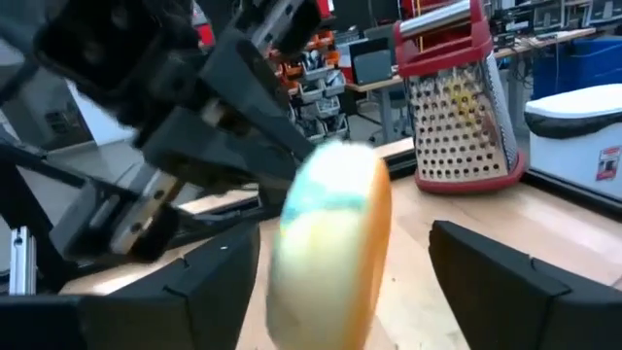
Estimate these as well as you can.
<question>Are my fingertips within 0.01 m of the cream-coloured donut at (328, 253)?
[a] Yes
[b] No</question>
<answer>b</answer>
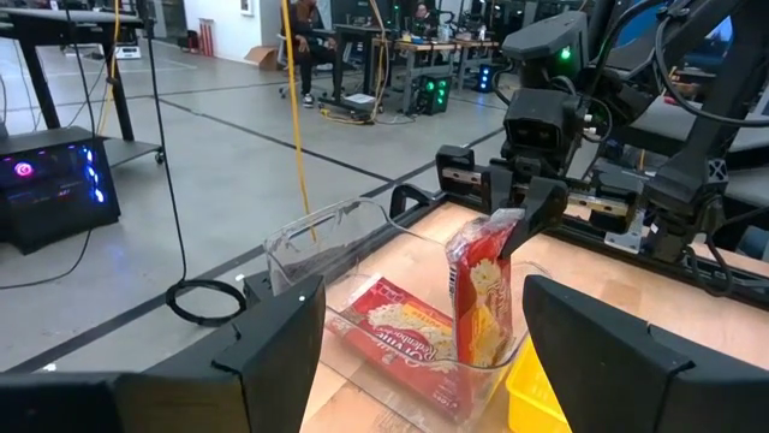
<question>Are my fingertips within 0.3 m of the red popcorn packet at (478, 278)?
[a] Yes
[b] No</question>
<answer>a</answer>
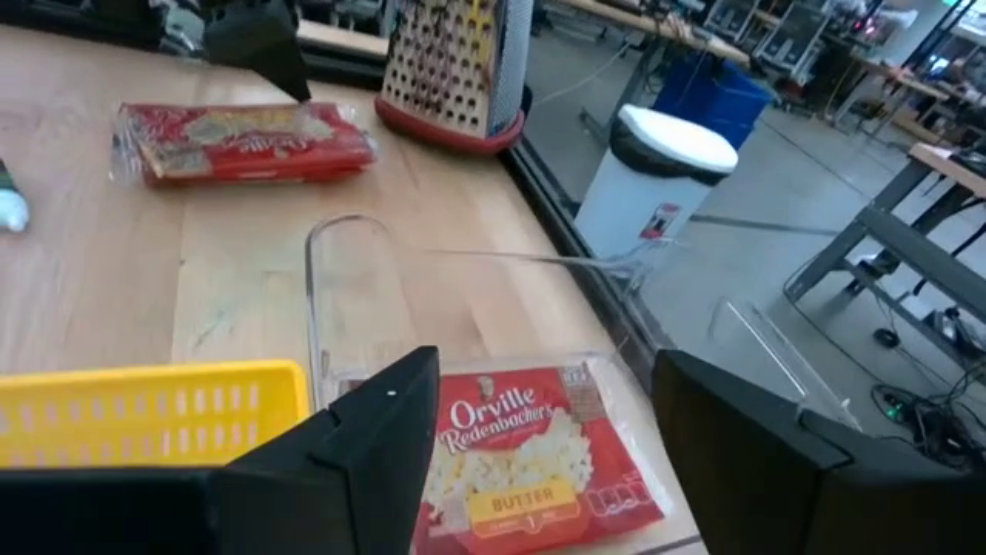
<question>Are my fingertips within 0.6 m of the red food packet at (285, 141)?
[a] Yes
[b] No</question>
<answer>a</answer>
